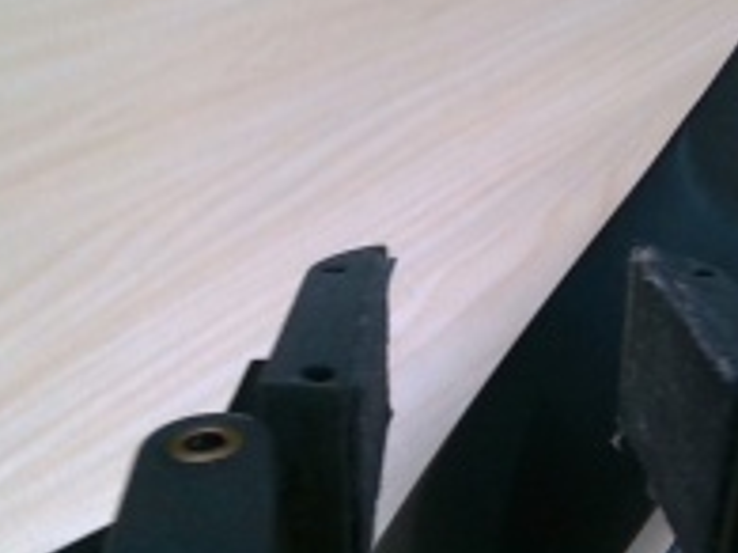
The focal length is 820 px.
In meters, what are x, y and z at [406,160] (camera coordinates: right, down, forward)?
(0.018, -0.051, 0.368)

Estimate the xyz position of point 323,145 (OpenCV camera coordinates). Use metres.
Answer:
(-0.019, -0.057, 0.372)

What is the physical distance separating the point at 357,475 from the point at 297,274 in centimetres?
23.9

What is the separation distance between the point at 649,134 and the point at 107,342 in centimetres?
26.1

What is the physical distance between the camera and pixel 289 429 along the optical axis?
7.9cm

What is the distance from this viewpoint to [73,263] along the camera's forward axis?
12.53 inches

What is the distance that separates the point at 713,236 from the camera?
12.4 centimetres

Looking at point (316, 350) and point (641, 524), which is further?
point (641, 524)

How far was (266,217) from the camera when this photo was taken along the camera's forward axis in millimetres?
339

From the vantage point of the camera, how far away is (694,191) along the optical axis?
0.416 feet

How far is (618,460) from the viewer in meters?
0.109

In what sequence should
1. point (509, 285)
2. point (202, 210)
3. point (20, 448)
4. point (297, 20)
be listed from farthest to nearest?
point (297, 20) > point (202, 210) > point (509, 285) > point (20, 448)

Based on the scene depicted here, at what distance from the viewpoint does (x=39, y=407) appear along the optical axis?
274 millimetres

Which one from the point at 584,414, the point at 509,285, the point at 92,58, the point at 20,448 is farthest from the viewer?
the point at 92,58

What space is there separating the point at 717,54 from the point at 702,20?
0.036 meters

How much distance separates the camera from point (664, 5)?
1.566 ft

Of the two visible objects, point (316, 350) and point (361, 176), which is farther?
point (361, 176)

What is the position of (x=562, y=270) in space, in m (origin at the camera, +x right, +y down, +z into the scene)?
(0.078, -0.002, 0.324)

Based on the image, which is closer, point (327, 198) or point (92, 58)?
point (327, 198)

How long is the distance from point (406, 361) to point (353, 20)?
0.228m

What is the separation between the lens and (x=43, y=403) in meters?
0.275

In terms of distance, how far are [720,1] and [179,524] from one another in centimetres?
51.5

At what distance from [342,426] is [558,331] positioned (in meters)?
0.050
